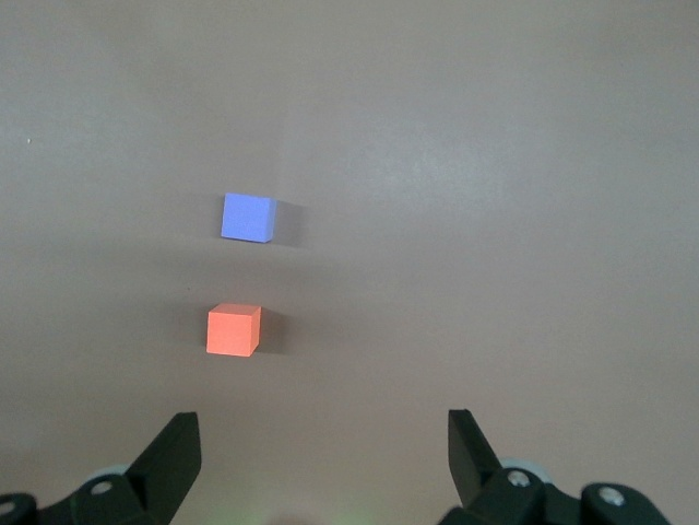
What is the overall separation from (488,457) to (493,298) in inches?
22.00

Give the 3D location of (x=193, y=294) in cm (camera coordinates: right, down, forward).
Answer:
(-24.4, 4.7, 65.1)

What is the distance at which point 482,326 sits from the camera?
2.139 ft

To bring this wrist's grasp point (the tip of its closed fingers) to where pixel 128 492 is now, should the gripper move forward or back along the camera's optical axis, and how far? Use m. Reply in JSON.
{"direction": "back", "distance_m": 0.062}

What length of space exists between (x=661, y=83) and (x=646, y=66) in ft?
0.111

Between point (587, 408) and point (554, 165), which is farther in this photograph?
point (587, 408)

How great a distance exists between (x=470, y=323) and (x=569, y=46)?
42.3cm

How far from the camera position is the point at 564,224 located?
62.9cm

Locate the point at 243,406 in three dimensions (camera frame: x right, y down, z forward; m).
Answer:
(-0.175, 0.227, 0.675)

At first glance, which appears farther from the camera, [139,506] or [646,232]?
[646,232]

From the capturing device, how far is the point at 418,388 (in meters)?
0.667

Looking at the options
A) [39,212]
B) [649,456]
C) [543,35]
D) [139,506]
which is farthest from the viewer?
[649,456]

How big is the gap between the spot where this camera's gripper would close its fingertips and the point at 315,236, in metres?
0.485

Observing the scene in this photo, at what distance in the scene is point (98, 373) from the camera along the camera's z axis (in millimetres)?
669

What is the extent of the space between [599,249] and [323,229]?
416 mm

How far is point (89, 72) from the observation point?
0.607m

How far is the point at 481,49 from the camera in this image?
1.956 ft

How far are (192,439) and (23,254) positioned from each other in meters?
0.674

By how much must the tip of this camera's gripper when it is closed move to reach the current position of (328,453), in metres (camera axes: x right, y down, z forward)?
(-0.028, 0.247, 0.520)

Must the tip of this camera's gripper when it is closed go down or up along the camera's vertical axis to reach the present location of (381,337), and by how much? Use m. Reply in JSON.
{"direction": "down", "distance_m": 0.054}

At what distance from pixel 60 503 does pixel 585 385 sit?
72.3 centimetres

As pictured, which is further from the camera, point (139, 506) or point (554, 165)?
point (554, 165)

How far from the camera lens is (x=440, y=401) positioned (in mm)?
670

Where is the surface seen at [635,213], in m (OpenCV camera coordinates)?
(0.422, -0.075, 0.625)

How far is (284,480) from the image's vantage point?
69.2 centimetres

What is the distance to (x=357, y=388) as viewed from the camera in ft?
2.194

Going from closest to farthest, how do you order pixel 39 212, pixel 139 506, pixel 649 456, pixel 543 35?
pixel 139 506 → pixel 543 35 → pixel 39 212 → pixel 649 456
